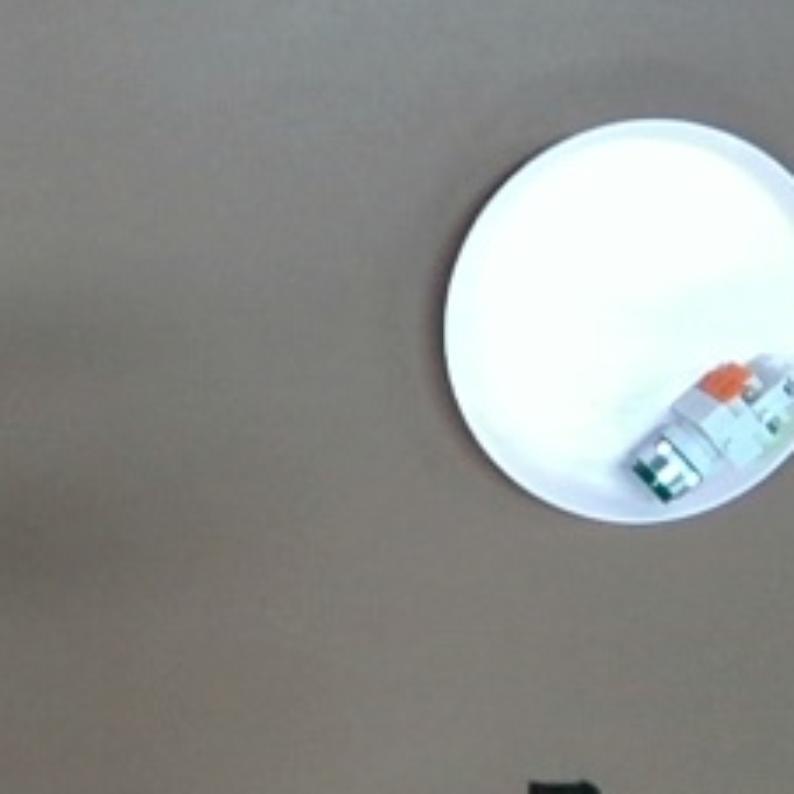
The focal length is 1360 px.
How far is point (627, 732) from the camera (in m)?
0.661
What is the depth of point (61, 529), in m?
0.638
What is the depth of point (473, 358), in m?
0.622
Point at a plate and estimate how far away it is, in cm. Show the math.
Pixel: (599, 264)
Edges: (645, 120), (645, 522)
Apparent size = 522 − 120 = 402 px
Actual size ≈ 18.5 cm
Distance = focal length × actual size ÷ apparent size = 1360 × 18.5 ÷ 402 = 62.6 cm
